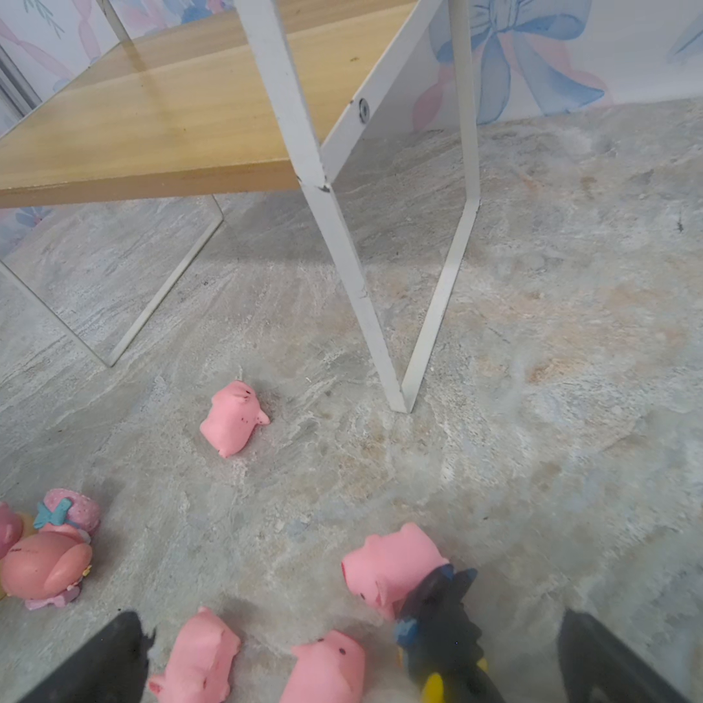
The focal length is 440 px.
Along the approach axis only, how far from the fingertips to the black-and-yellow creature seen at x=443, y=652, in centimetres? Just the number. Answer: 4.4
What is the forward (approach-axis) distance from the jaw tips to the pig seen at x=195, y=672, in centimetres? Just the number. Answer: 6.1
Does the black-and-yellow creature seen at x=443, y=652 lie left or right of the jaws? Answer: right
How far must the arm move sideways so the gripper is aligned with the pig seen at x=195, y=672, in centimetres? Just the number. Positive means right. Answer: -7.6
